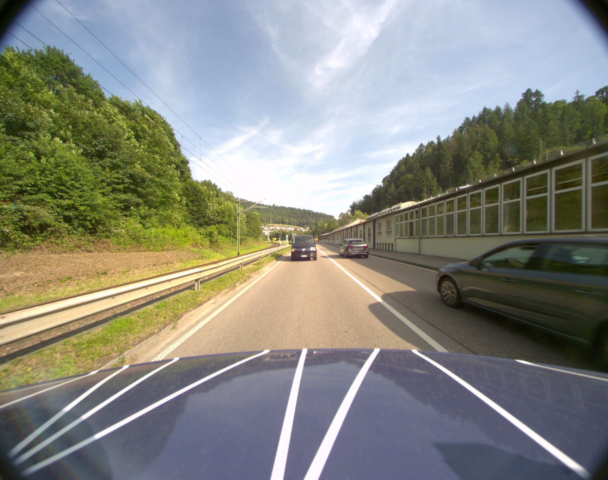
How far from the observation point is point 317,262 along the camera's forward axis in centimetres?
1489

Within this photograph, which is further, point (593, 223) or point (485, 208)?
point (485, 208)

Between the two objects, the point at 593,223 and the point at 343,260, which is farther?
the point at 343,260

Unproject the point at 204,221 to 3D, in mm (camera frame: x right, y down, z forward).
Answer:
(-20498, -4215, 43297)

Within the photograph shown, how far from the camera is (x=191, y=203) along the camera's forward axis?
42416 mm

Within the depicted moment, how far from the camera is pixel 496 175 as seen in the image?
1052 centimetres

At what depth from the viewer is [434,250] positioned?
15.2 meters

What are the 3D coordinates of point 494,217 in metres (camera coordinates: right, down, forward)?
(10.31, -1.34, 11.66)

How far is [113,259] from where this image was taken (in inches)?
550

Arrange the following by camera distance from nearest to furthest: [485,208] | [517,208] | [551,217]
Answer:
[551,217], [517,208], [485,208]

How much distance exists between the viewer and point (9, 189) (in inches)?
397

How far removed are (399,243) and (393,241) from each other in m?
1.72

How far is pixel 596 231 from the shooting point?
21.6 ft

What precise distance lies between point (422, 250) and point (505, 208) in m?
7.42

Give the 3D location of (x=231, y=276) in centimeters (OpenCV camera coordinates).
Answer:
(-303, 142, 883)

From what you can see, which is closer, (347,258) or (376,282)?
(376,282)

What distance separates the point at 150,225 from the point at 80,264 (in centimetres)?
1095

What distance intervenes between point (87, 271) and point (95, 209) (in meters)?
5.61

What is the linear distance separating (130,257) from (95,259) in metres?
2.25

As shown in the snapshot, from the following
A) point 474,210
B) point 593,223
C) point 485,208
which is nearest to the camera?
point 593,223

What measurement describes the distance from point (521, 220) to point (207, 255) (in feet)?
88.7

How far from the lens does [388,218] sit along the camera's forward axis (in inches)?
950

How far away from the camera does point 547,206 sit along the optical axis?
789 centimetres
